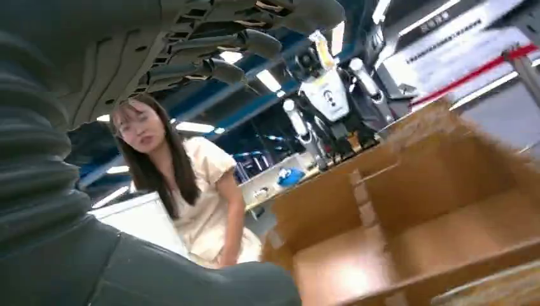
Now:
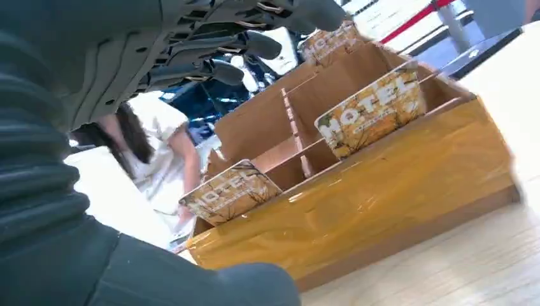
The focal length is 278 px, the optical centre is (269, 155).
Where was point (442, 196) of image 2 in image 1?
out of view
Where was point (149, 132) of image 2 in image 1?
[198, 174]
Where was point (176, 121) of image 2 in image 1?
[225, 164]
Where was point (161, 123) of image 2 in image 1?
[210, 165]
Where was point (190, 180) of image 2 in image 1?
[232, 228]
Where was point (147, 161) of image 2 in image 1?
[193, 203]
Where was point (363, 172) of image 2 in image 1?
out of view
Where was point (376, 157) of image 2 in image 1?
out of view
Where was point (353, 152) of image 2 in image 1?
out of view
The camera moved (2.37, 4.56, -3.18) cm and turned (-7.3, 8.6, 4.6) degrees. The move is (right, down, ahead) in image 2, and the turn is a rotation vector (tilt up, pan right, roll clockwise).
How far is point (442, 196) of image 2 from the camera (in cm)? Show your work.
Same point in image 1: out of view, so can't triangulate
Depth by eye ≈ 15.1 cm
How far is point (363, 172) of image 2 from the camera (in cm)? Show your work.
Same point in image 1: out of view, so can't triangulate
Depth by eye ≈ 15.3 cm
